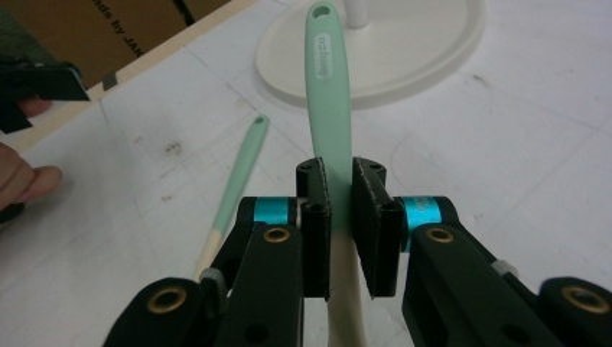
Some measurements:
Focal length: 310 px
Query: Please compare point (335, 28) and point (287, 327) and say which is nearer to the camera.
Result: point (287, 327)
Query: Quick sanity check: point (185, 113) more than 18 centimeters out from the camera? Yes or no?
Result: yes
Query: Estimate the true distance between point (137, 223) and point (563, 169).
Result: 27.7 centimeters
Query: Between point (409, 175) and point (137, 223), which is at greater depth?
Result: point (137, 223)
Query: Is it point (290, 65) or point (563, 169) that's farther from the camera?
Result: point (290, 65)
